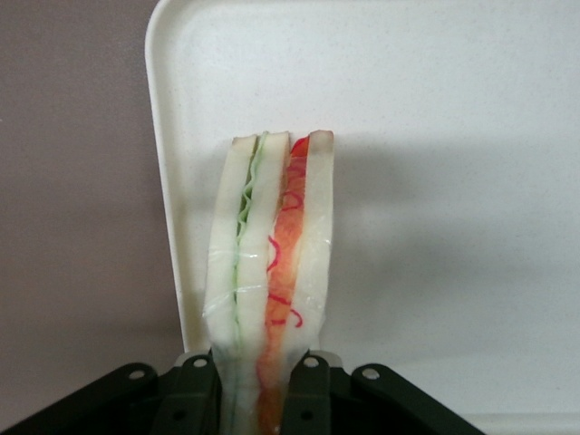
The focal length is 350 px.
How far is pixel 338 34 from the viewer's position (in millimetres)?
162

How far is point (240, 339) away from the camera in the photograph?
0.387ft

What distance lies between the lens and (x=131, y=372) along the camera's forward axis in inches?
4.30

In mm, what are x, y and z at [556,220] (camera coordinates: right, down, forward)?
(143, -1, 189)

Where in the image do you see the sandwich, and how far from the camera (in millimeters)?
(273, 273), 124 millimeters

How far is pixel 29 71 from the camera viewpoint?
6.70 inches

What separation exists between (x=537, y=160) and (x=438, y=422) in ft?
0.50

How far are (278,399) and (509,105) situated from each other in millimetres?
170

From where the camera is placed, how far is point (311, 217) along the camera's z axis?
5.24 inches

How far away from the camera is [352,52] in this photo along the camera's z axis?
0.540ft

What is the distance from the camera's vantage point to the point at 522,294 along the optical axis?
0.20 m

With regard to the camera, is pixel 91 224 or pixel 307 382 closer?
pixel 307 382

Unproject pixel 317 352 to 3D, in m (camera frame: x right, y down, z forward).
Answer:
(0.009, 0.047, 0.126)

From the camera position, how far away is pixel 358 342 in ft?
0.69

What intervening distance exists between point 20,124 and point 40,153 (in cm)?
1.6

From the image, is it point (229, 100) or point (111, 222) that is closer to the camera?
point (229, 100)

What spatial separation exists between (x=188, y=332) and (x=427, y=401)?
14.3 cm

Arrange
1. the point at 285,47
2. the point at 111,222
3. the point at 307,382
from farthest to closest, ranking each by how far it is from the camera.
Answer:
the point at 111,222, the point at 285,47, the point at 307,382
